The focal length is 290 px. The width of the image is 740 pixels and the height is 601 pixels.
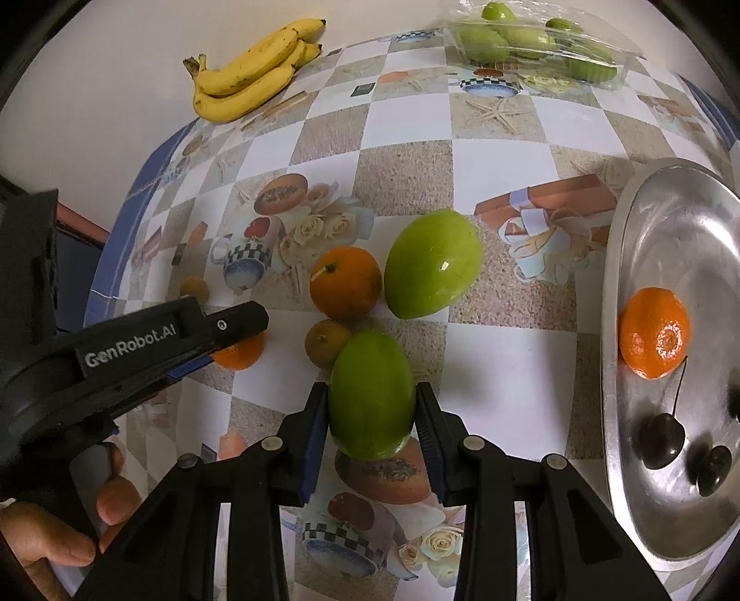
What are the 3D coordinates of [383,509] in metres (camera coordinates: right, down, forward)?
(0.008, 0.099, 0.122)

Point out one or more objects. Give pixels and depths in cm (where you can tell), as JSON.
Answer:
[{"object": "steel tray", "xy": [620, 277]}, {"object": "green mango", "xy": [371, 395], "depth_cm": 10.7}]

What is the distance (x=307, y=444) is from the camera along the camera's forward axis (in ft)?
0.263

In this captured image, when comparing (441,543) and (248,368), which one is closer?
(441,543)

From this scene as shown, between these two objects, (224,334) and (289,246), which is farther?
(289,246)

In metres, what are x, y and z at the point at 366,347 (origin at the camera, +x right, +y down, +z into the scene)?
(-0.001, 0.013, 0.119)

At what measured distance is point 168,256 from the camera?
9.98 inches

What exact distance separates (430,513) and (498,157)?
0.206m

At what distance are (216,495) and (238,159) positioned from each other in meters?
0.300

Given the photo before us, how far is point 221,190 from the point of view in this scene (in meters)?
0.239

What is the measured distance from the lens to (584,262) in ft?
0.377

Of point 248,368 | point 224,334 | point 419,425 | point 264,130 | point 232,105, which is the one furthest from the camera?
point 232,105

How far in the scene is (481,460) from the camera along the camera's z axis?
0.068m

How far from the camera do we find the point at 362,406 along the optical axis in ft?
0.345

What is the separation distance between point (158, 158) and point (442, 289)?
651 millimetres

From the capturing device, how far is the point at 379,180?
0.559 feet

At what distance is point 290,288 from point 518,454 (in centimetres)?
16.1

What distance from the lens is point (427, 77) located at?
183 millimetres
